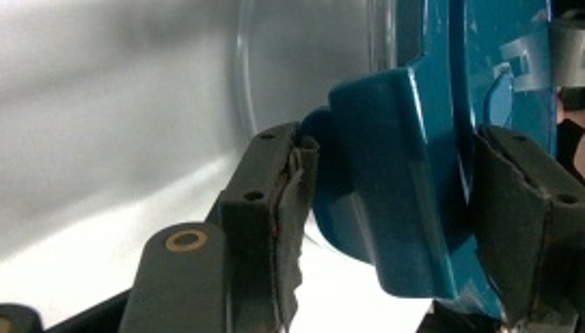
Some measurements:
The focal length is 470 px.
In this photo, of the surface at <242, 182> and the surface at <575, 111>, the more distant one is the surface at <575, 111>.
The camera sees the surface at <178, 238> at a depth of 7.2 cm.
Relative to the camera, the surface at <109, 89> sits at a depth of 10.9 cm.
The distance between the lens and the surface at <415, 57> is 7.4 cm.
The direct distance between the surface at <178, 238> and the surface at <109, 89> works out to 5.2 cm.
The 3D distance between the surface at <242, 182> and the surface at <422, 180> comes to 3.0 cm.
From the viewpoint of this photo, the surface at <201, 256> is 6.8 cm away.
